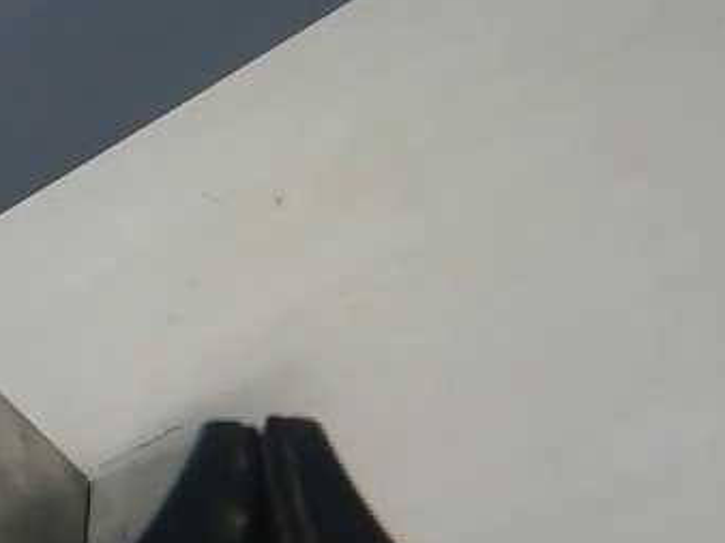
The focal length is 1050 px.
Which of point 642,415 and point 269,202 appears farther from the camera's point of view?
point 269,202

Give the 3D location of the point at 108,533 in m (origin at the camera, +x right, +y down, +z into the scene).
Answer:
(-0.100, 0.103, 0.417)

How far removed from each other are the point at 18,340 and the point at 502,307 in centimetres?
29.1

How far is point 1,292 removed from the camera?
61.4 centimetres

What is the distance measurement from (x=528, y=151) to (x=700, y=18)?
94mm

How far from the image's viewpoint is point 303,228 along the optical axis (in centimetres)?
50.2

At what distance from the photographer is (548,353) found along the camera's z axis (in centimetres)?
37.2

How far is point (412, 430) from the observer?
37.6 centimetres

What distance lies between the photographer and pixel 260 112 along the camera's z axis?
0.613 m

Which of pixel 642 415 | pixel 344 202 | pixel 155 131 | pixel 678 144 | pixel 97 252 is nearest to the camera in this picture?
pixel 642 415

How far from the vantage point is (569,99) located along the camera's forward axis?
1.546 feet

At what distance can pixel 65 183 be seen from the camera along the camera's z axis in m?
0.684

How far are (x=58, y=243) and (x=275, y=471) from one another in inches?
21.60

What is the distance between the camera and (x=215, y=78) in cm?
98.1

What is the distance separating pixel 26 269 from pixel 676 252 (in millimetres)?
392

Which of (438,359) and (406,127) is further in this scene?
(406,127)

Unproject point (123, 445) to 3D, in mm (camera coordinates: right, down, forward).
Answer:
(-103, 75, 451)

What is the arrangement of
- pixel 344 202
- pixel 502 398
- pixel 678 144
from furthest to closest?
1. pixel 344 202
2. pixel 678 144
3. pixel 502 398

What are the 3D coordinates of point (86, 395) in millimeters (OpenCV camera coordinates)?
(-130, 59, 493)

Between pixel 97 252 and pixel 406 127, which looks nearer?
pixel 406 127

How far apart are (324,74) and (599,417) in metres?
0.325

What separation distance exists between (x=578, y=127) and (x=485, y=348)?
0.120m

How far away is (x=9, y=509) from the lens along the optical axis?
378 mm
